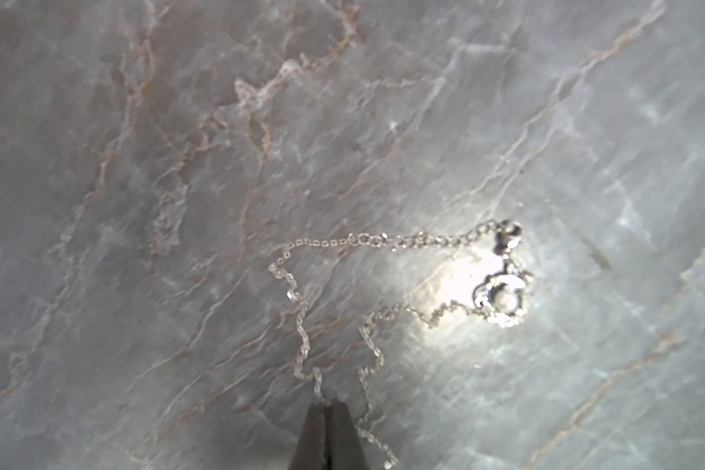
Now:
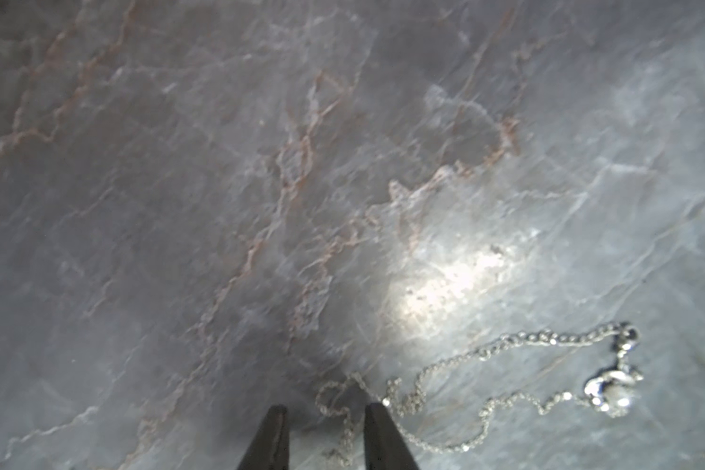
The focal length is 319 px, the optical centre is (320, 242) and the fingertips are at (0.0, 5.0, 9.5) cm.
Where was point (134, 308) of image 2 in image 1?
out of view
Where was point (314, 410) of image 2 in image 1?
[185, 334]
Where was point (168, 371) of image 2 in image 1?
[33, 297]
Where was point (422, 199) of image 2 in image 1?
[270, 97]
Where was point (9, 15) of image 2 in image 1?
out of view
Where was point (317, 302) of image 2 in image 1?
[175, 214]
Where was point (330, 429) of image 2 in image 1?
[204, 355]
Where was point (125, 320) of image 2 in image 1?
out of view
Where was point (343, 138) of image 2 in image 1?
[183, 39]
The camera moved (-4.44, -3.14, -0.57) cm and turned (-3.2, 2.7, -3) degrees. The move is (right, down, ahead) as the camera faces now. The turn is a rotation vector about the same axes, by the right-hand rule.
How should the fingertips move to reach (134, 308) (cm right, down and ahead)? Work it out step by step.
Match in image 1: out of view, so can't triangulate
Depth ≈ 9.4 cm
Right of the camera = (x − centre x) × depth / focal length = (134 − 320) × 9.4 / 319 = -5.5 cm
Down from the camera = (y − centre y) × depth / focal length = (308 − 242) × 9.4 / 319 = 1.9 cm
From the fingertips = (right, down, depth) − fingertips = (-5.5, 1.9, 9.4) − (0.0, 5.0, 9.5) = (-5.5, -3.1, -0.1) cm
If I closed now, would that point be between the fingertips? no
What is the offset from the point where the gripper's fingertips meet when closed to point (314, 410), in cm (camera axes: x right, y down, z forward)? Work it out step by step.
Match in image 1: (185, 334)
Lens distortion: small
Corrected for the turn = (185, 334) rotated by (3.2, -2.7, 3) degrees = (165, 309)
Disparity in x = 165 − 314 = -149 px
Pixels from centre = 165 − 320 = -155 px
Depth = (focal length × move right − pixels from centre × move ahead) / disparity = (319 × (-4.44) − (-155) × (-0.57)) / (-149) = (-1416.36 − 88.35) / (-149) = -1504.71 / (-149) = 10.1 cm
Right of the camera ≈ -0.2 cm
Down from the camera ≈ 5.0 cm
From the fingertips = (right, down, depth) − fingertips = (-0.2, 5.0, 10.1) − (0.0, 5.0, 9.5) = (-0.2, 0.0, 0.6) cm
If I closed now, would that point be between the fingertips? maybe
